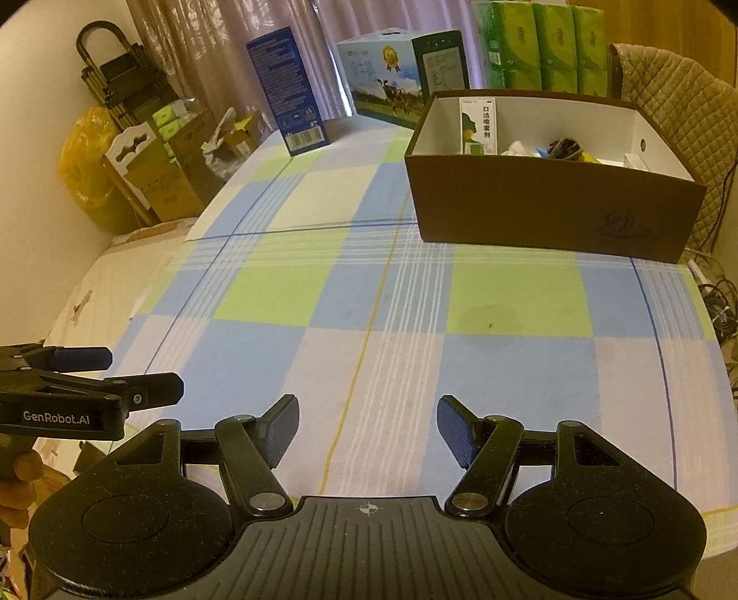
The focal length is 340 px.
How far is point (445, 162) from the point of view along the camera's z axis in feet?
1.029

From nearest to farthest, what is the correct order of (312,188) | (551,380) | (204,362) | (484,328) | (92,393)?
(92,393) → (551,380) → (484,328) → (204,362) → (312,188)

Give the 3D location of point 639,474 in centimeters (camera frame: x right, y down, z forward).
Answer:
(6.1, 3.5, 5.3)

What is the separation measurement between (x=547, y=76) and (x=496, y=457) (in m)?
0.670

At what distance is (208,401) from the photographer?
1.114ft

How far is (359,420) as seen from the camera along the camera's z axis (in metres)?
0.290

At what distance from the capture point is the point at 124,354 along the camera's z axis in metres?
0.428

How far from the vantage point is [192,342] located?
40.5 cm

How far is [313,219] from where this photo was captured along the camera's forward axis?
1.652 feet

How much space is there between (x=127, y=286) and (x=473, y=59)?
5.598 feet

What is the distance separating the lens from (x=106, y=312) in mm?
1040

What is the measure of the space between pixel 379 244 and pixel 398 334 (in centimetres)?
14.4

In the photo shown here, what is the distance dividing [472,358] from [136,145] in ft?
5.665

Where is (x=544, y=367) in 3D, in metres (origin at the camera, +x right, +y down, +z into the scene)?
(0.155, 0.042, 0.276)

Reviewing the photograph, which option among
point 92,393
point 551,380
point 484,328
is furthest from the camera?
point 484,328

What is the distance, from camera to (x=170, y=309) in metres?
0.462

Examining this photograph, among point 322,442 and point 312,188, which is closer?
point 322,442

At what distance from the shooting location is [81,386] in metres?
0.118

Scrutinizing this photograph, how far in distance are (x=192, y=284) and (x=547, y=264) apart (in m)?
0.494

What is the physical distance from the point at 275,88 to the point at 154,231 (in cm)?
107.0

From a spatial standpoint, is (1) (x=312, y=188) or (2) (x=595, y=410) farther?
(1) (x=312, y=188)

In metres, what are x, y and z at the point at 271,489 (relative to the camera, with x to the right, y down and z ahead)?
(-0.019, 0.034, 0.062)

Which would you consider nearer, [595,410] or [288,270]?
[595,410]
